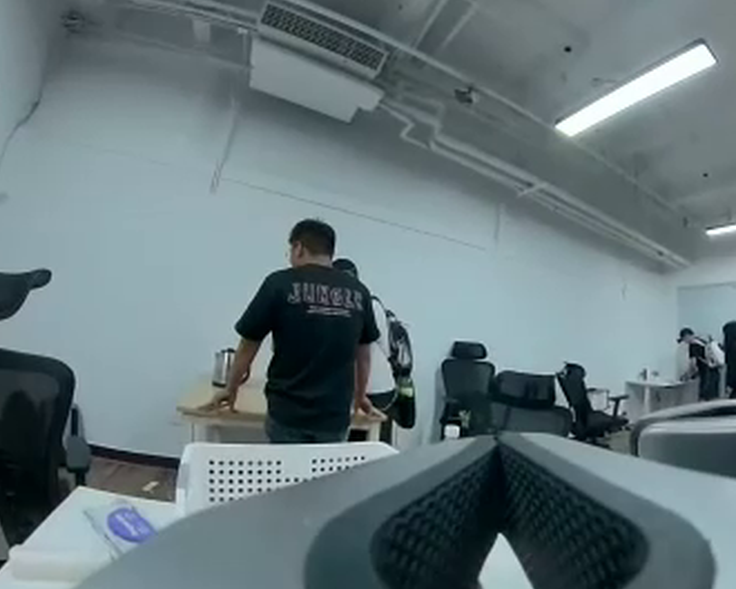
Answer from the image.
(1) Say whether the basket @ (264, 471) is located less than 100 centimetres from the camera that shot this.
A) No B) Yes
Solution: B
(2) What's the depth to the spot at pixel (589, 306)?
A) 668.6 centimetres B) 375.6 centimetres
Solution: B
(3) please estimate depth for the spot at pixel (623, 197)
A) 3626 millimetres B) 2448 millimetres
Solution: A
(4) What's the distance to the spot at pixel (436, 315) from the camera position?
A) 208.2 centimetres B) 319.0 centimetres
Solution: B
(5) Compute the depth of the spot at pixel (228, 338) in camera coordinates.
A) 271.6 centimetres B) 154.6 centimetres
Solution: A
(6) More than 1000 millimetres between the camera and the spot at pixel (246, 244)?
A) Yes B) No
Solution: A
